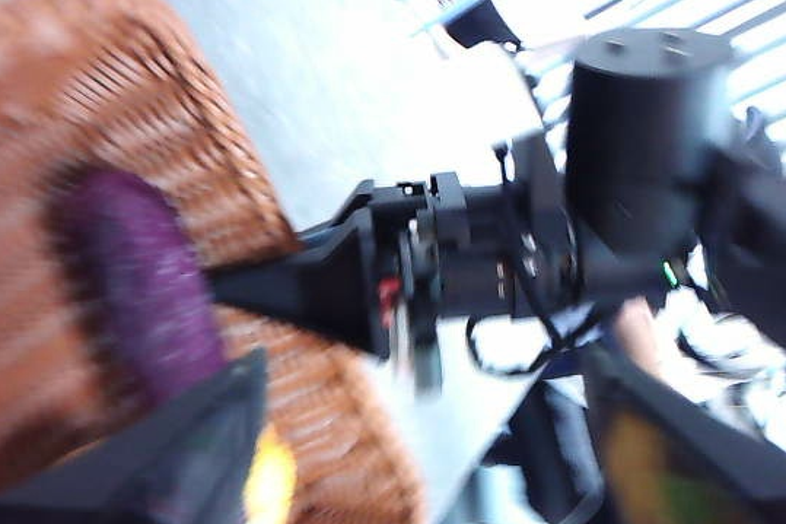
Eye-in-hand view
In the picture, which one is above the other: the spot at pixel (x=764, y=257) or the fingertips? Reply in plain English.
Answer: In the picture, the spot at pixel (x=764, y=257) is above the fingertips.
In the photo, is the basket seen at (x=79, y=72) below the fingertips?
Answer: No.
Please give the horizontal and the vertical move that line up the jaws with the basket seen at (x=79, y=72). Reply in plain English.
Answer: Lining the jaws up with the basket requires a translation of 13.3 centimetres to the left and 4.0 centimetres up.
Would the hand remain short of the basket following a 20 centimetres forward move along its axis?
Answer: no
